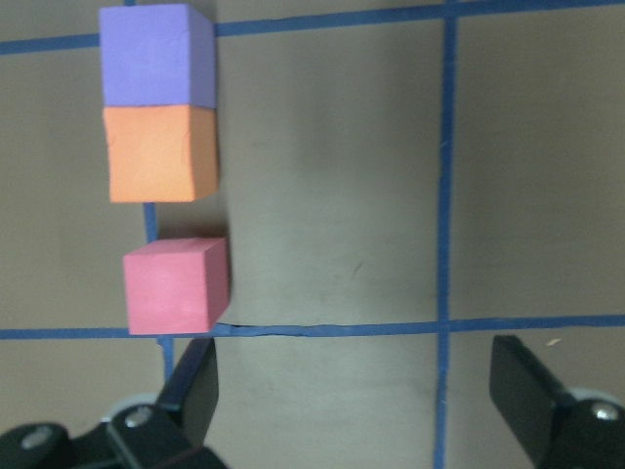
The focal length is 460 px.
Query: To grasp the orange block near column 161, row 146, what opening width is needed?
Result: 0.074 m.
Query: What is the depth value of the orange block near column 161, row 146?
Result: 0.297 m.
